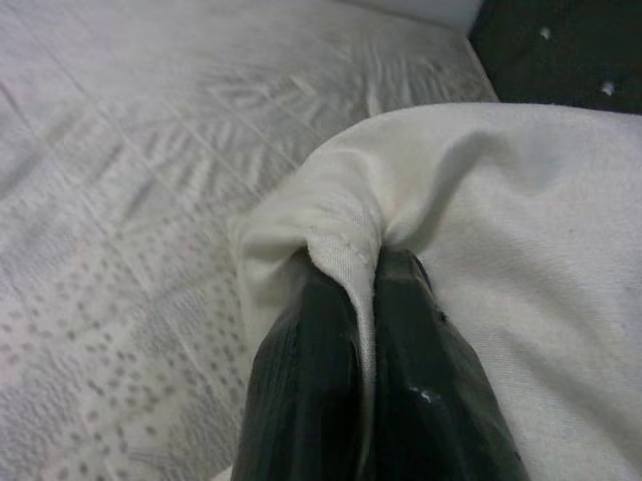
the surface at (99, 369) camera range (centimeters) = 37
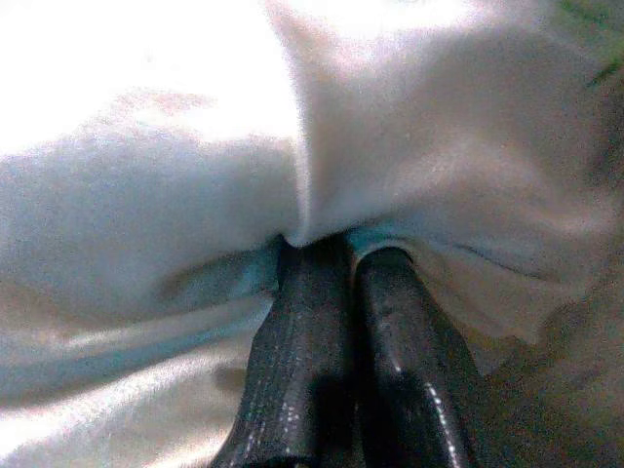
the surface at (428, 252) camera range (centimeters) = 8
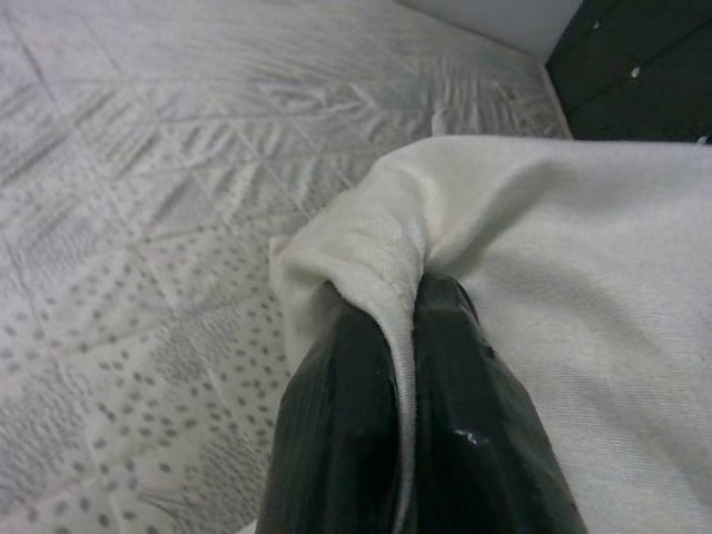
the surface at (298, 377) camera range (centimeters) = 7
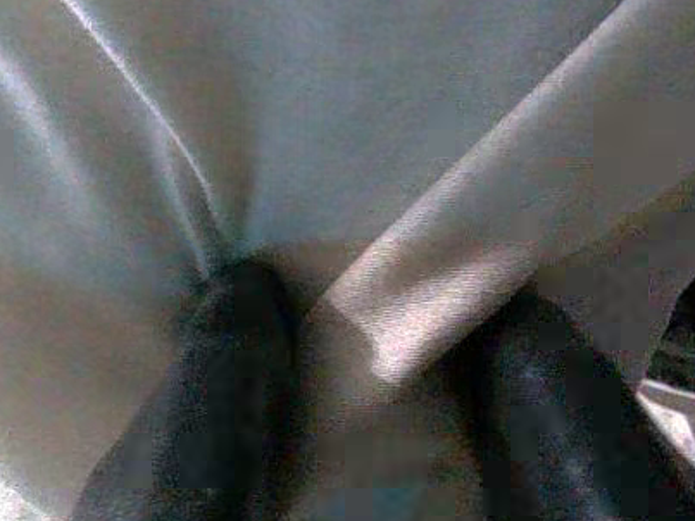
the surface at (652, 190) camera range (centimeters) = 9
